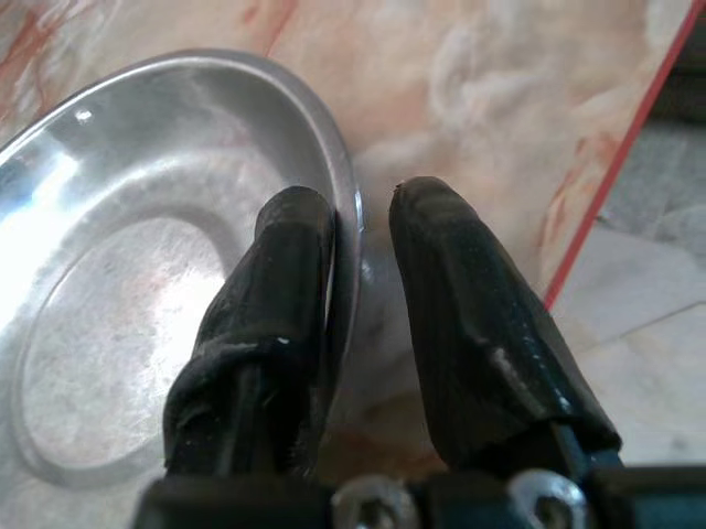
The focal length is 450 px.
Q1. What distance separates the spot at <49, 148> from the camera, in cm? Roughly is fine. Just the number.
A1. 18

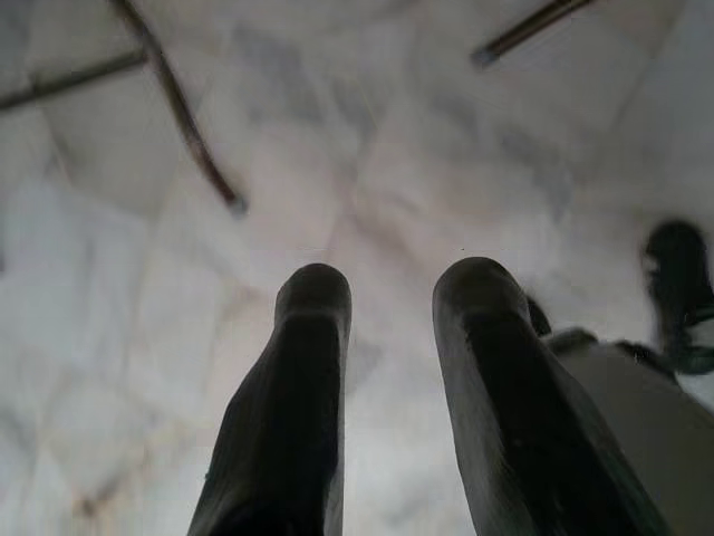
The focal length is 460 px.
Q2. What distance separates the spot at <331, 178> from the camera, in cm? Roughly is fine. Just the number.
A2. 62

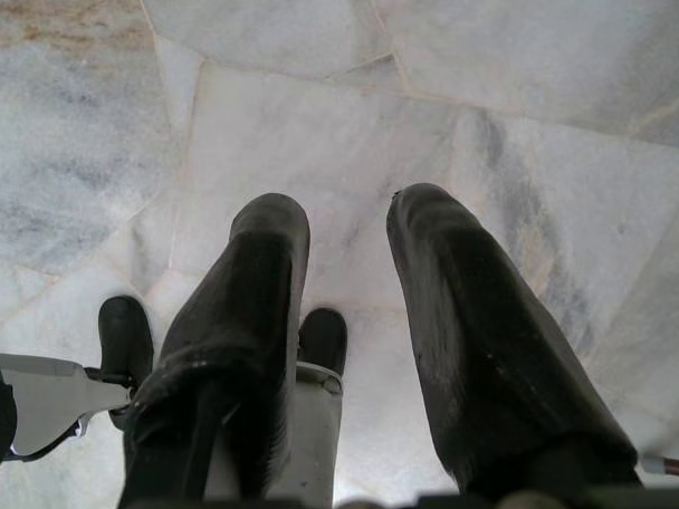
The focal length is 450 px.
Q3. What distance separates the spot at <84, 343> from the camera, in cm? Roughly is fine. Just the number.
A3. 65

